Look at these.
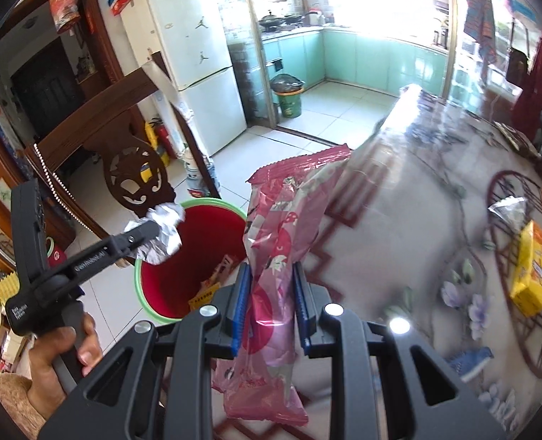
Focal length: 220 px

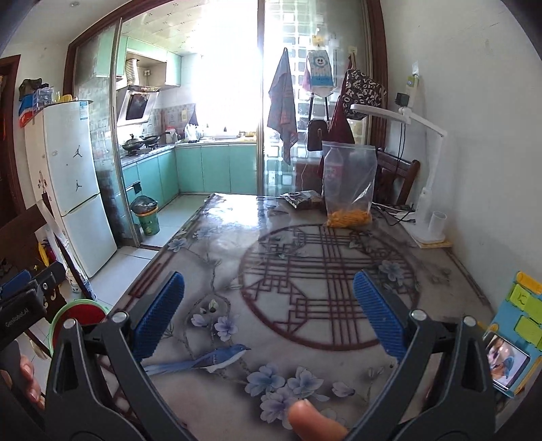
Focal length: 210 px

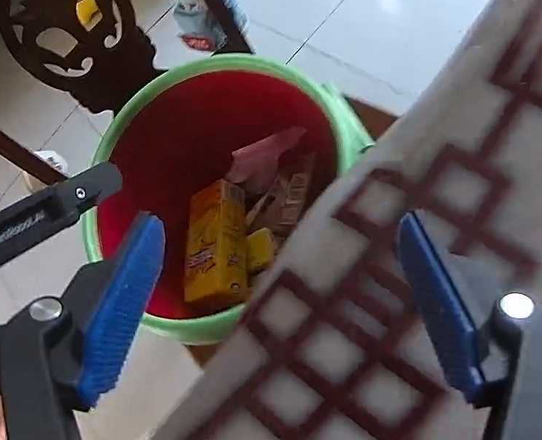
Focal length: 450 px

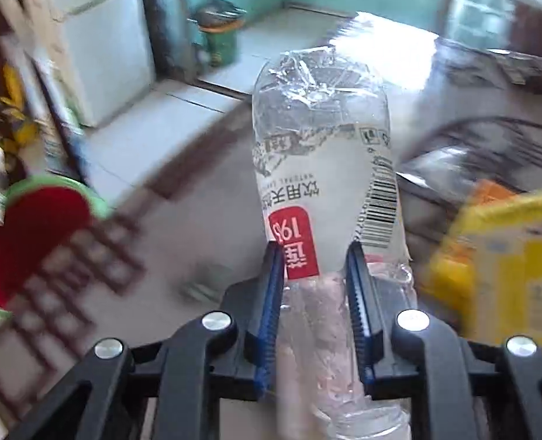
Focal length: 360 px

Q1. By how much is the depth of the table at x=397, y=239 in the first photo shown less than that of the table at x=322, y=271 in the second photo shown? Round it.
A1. 0.23 m

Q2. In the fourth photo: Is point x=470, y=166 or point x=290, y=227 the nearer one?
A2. Point x=290, y=227

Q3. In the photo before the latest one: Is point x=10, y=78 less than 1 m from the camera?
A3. Nope

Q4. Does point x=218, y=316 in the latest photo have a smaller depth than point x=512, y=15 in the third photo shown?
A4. Yep

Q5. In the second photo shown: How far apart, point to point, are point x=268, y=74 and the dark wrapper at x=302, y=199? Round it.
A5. 0.84 m

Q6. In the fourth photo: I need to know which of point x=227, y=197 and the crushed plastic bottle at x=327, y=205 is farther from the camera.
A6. Point x=227, y=197

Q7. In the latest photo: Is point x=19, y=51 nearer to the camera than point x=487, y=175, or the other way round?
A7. Point x=487, y=175

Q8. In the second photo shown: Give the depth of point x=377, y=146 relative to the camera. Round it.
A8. 1.11 m

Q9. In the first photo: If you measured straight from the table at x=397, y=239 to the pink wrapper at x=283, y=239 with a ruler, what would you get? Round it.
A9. 0.18 m

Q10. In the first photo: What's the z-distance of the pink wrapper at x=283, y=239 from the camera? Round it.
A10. 0.10 m

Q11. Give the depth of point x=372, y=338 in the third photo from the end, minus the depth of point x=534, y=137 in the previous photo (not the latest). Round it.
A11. 0.08 m

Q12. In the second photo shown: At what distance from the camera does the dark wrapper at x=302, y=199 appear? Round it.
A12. 0.76 m

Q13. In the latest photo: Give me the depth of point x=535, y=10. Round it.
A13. 0.74 m

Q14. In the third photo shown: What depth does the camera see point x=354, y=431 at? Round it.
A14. 0.19 m

